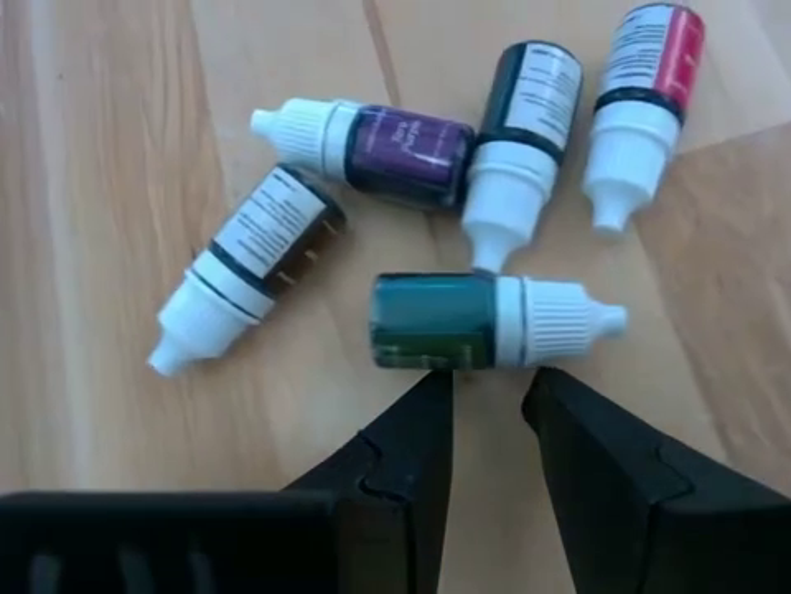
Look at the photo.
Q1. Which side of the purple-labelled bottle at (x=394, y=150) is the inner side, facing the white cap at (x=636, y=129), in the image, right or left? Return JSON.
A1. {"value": "right"}

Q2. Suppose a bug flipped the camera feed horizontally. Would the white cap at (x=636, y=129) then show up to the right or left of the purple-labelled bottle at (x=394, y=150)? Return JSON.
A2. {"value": "left"}

